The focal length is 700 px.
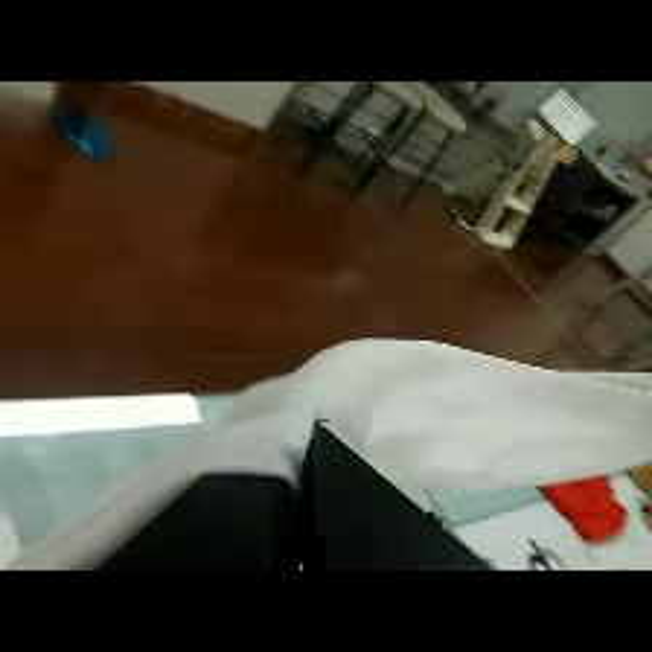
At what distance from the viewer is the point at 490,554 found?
107.6 centimetres

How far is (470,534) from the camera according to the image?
107.9 centimetres

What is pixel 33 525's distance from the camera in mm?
679

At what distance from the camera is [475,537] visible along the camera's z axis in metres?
1.082
